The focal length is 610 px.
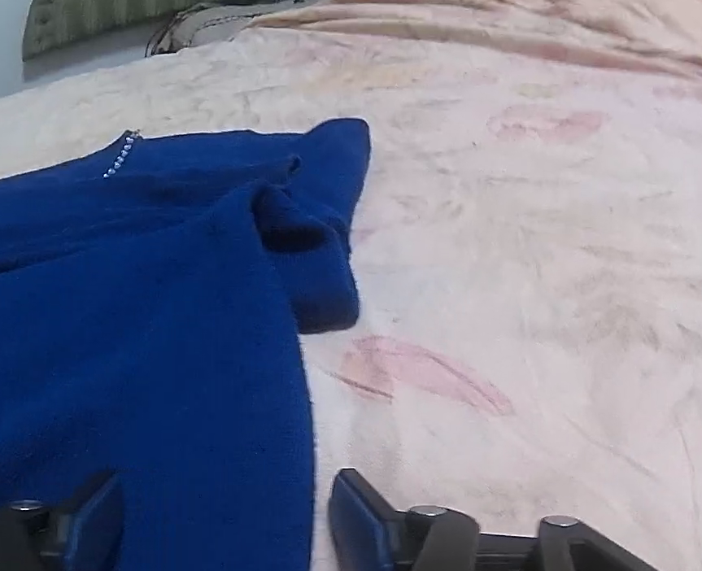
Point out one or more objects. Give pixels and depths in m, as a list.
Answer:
- blanket (607,324): 0.200 m

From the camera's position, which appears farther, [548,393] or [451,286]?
[451,286]

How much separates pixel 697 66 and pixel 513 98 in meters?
0.182

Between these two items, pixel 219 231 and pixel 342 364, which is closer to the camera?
pixel 342 364

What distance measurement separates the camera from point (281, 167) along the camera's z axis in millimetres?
302

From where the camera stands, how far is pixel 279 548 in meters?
0.125

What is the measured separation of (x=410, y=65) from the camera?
1.657 ft

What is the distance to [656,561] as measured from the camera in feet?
0.416

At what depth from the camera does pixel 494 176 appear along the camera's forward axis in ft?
1.010

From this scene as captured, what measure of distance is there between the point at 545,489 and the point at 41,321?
0.190m

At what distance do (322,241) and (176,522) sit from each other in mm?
128

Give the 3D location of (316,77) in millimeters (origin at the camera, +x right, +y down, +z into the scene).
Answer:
(-25, -182, 511)

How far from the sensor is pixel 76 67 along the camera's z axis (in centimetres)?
141.0

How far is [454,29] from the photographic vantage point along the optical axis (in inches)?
21.98

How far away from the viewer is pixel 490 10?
0.598 metres

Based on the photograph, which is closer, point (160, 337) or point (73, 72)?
point (160, 337)

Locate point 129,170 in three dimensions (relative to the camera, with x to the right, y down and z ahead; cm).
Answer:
(-13.8, -7.6, 36.4)

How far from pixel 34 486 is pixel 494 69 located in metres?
0.455
